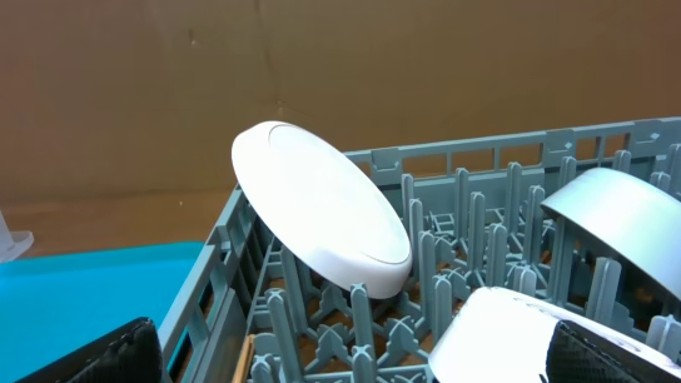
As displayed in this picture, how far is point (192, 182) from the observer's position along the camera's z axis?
0.656 meters

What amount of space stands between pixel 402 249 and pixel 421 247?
0.036m

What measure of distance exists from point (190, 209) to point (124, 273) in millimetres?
160

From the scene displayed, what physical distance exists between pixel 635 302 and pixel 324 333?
22.6 centimetres

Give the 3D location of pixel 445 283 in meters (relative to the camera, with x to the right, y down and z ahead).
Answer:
(0.064, 0.057, 0.248)

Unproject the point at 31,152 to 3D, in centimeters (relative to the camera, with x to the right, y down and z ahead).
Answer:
(-48.9, -6.3, 65.4)

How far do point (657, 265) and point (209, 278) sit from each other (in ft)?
0.977

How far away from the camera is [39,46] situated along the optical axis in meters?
0.579

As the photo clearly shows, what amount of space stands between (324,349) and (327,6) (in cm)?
42.4

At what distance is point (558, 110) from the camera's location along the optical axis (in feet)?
1.861

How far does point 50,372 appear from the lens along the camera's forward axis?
0.068 metres

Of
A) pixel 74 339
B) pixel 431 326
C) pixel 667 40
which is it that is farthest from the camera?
pixel 667 40

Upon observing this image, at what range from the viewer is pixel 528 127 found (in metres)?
0.579

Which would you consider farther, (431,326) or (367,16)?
(367,16)

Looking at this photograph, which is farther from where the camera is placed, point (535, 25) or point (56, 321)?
point (535, 25)

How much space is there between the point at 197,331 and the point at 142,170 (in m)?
0.465

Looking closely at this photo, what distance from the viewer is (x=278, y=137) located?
32.2cm

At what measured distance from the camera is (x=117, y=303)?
1.369ft

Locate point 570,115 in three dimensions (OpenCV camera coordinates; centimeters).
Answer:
(32.9, -10.8, 56.9)

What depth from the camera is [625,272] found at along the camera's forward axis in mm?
265

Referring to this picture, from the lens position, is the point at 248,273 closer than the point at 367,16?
Yes

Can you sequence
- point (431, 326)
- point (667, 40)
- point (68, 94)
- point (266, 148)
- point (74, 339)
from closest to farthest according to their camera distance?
point (266, 148), point (431, 326), point (74, 339), point (667, 40), point (68, 94)

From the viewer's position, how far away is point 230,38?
0.555 meters
